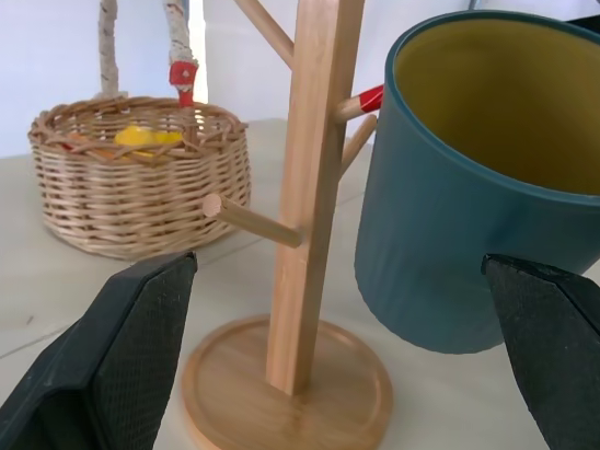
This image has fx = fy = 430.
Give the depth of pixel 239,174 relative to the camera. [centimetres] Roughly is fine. Approximately 43 centimetres.
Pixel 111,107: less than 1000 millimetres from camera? Yes
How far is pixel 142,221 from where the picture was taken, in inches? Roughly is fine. 14 inches, roughly.
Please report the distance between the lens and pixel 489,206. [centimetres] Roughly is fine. Approximately 10 centimetres.
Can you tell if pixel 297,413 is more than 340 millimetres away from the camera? No
